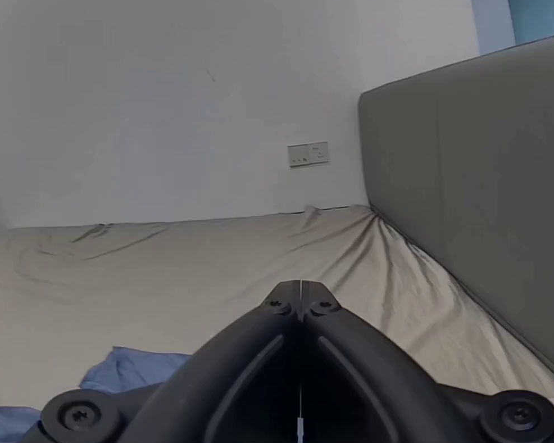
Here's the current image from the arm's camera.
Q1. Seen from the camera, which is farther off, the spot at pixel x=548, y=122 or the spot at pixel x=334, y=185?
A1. the spot at pixel x=334, y=185

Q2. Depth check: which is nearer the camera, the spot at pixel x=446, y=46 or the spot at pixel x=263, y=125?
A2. the spot at pixel x=446, y=46

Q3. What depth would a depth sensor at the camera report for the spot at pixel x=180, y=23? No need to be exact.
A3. 120 cm

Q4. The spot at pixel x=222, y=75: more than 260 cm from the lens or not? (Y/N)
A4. N

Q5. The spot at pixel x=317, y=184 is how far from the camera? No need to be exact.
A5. 144 cm

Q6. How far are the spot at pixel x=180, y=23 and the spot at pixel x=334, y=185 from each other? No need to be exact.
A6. 103 cm

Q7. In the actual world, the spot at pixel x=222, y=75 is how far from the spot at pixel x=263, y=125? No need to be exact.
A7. 29 cm

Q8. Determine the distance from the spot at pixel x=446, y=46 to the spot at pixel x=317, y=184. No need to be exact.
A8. 89 cm

